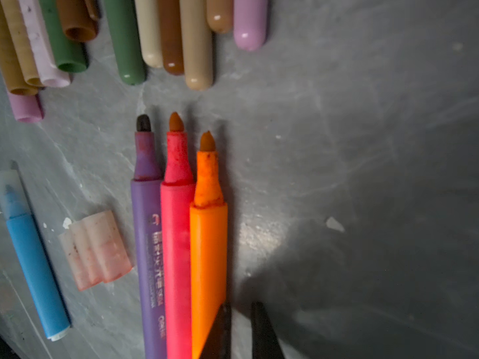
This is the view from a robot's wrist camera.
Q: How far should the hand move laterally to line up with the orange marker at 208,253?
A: Left 1.1 cm.
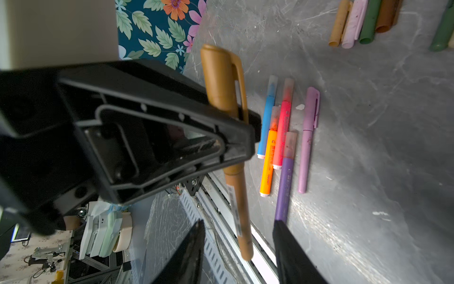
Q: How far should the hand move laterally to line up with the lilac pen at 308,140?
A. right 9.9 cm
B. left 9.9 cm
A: A. right 9.9 cm
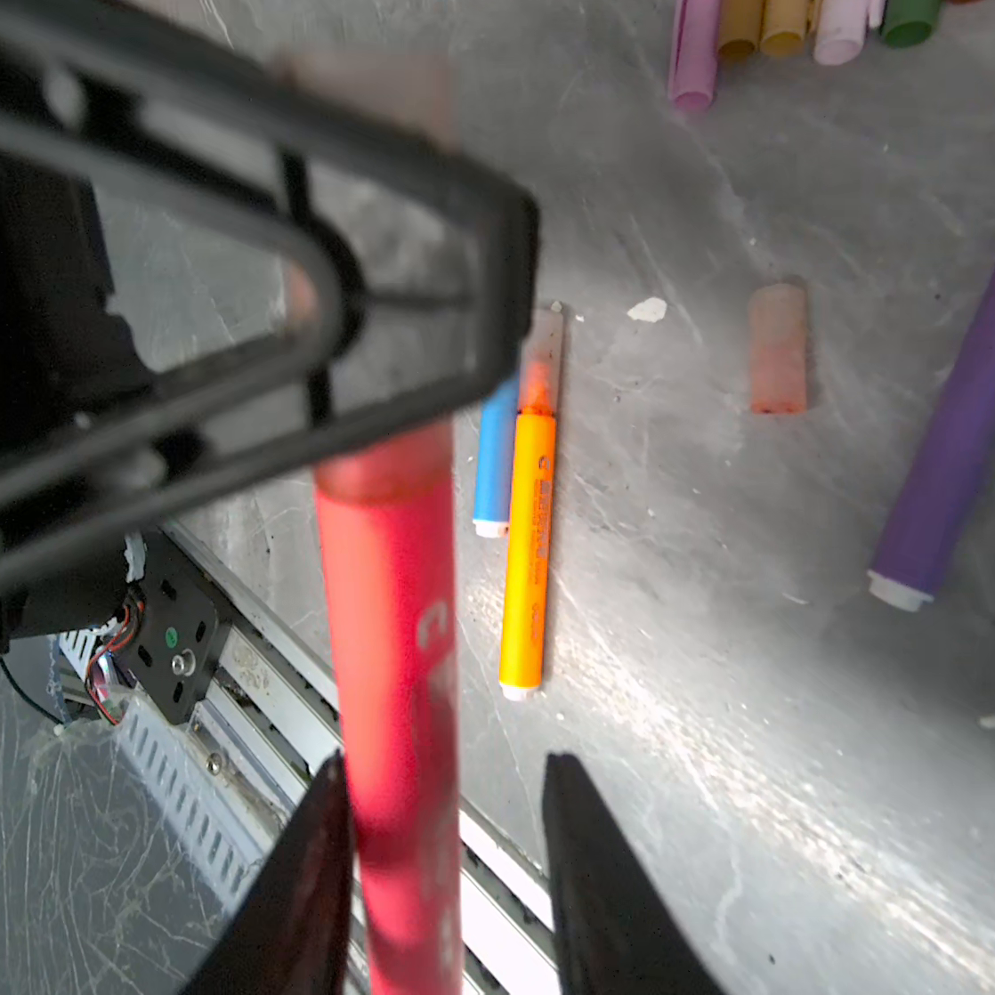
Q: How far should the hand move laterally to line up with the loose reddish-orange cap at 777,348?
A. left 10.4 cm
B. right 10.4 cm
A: B. right 10.4 cm
